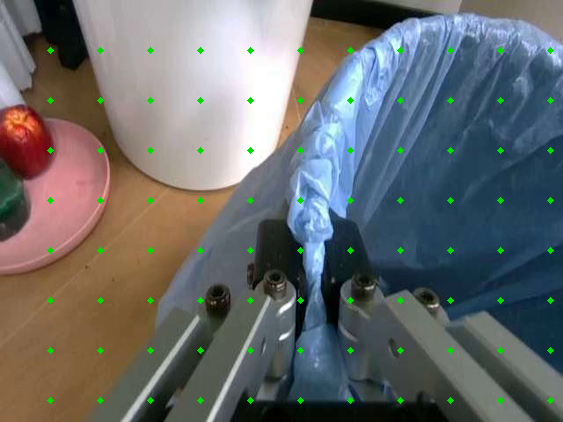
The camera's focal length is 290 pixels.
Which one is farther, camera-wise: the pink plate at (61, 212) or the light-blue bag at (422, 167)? The pink plate
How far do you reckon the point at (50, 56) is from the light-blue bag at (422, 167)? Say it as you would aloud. Twenty-nine inches
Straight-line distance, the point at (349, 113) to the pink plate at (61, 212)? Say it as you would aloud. Nineteen inches
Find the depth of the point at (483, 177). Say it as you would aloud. Eight inches
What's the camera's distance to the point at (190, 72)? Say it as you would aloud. Fifteen inches
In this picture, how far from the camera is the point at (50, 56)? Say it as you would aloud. Twenty-three inches
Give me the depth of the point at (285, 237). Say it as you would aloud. Four inches
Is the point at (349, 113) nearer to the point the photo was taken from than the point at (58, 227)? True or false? True
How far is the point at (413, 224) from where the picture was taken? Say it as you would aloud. Nine inches
